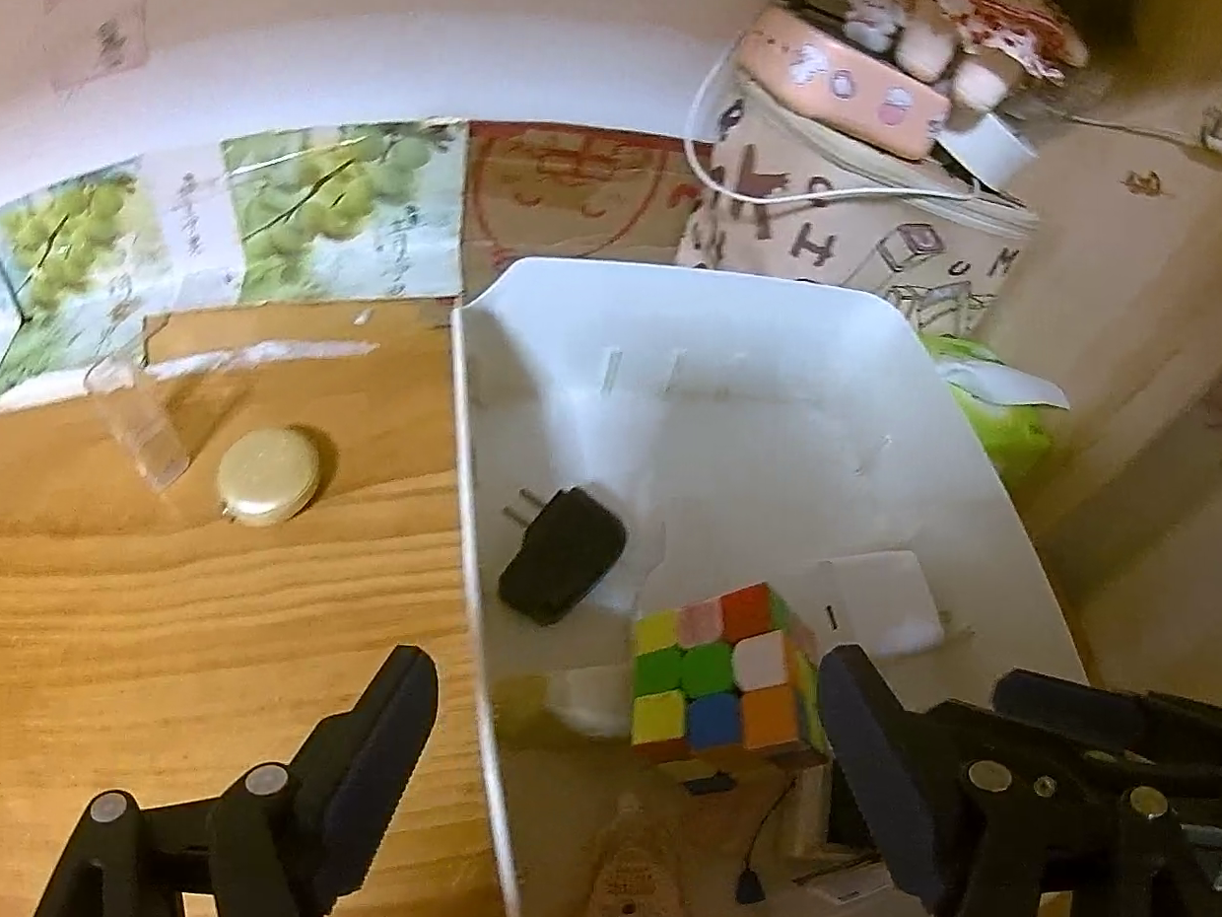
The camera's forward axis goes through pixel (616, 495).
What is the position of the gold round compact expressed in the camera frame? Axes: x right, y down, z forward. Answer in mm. (-164, -8, 250)
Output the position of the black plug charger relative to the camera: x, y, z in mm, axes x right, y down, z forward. (-25, 26, 252)
